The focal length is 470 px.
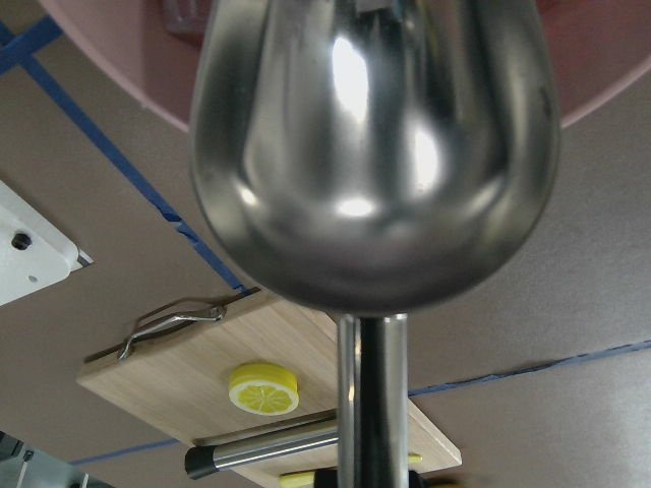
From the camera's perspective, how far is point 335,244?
0.323 feet

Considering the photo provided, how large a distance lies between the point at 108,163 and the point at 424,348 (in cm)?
27.9

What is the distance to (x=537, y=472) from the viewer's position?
1.845 ft

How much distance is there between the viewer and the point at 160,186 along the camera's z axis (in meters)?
0.291

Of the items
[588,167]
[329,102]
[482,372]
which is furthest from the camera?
[482,372]

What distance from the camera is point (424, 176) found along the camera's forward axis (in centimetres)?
9.5

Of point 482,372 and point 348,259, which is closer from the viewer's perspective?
point 348,259

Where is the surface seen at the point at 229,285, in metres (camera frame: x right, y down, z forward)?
(-0.073, 0.032, 0.352)

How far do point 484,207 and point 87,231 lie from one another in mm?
294

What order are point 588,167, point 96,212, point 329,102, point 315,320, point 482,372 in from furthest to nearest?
point 482,372 → point 315,320 → point 96,212 → point 588,167 → point 329,102

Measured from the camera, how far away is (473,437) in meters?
0.506

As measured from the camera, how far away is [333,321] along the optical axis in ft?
1.197

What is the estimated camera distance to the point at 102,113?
0.846ft

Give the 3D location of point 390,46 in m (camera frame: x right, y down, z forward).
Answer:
(0.012, -0.038, 0.090)

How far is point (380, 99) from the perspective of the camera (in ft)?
0.302

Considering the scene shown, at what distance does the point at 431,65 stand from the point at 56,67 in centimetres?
22.5

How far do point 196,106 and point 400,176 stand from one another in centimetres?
5.0

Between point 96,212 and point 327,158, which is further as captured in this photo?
point 96,212

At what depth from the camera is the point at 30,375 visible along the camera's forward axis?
0.454 m

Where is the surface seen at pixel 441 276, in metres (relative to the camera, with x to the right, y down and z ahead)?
(0.025, 0.007, 0.103)

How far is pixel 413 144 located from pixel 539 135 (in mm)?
29

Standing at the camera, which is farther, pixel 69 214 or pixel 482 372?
pixel 482 372

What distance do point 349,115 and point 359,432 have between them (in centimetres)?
7.1
